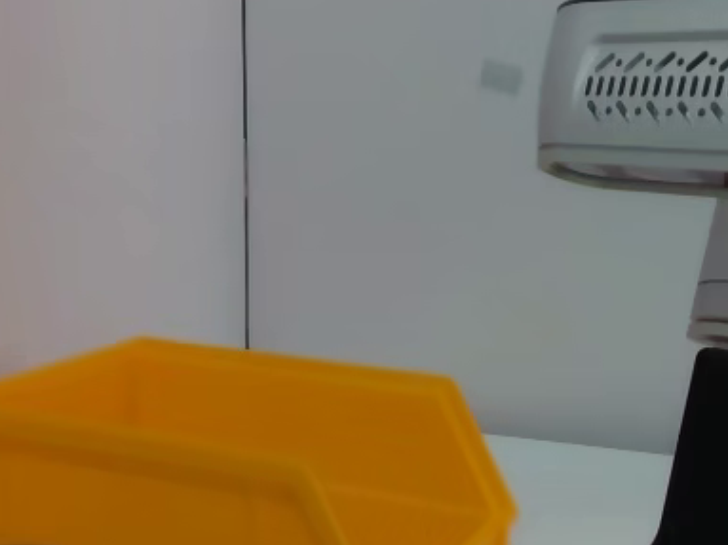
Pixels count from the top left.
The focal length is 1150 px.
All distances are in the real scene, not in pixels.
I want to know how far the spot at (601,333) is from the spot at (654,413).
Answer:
Roughly 6.9 centimeters in a straight line.
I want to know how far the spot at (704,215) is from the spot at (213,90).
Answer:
Roughly 35.6 centimeters in a straight line.
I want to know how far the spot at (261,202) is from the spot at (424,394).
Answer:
Roughly 39.6 centimeters in a straight line.
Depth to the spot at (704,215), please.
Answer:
79.9 centimeters, roughly.
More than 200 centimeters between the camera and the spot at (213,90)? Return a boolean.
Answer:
False
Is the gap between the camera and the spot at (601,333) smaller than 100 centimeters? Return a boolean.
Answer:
True
